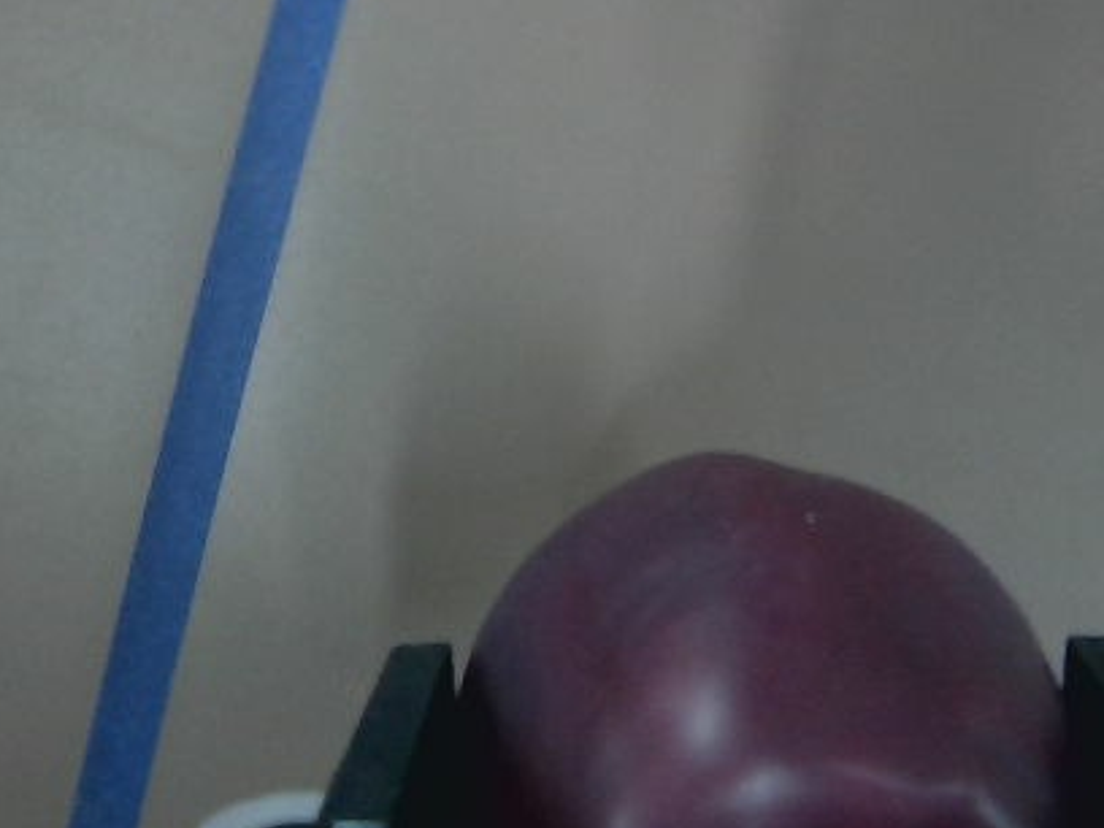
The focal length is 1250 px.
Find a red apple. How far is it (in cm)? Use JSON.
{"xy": [748, 680], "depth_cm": 12.2}
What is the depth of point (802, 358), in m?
0.211
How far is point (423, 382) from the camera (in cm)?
19.9
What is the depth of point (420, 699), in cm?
13.6
